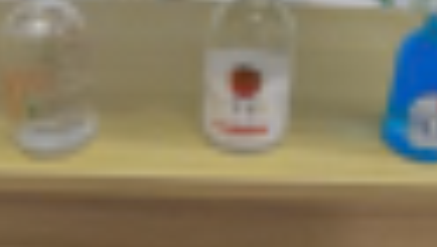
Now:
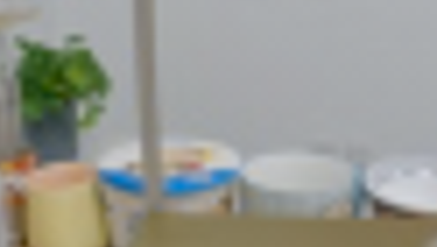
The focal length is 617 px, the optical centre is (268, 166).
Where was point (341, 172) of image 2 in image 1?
out of view
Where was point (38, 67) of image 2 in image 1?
out of view
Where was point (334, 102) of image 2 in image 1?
out of view
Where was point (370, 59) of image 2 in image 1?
out of view
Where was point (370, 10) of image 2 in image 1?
out of view
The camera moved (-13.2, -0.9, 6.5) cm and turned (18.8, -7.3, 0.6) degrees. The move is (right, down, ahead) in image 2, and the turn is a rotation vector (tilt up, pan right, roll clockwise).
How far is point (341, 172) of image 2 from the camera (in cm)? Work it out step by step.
Match in image 1: out of view, so can't triangulate
Estimated depth ≈ 64.2 cm
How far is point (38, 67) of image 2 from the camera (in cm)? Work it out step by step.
Match in image 1: out of view, so can't triangulate
Estimated depth ≈ 133.8 cm
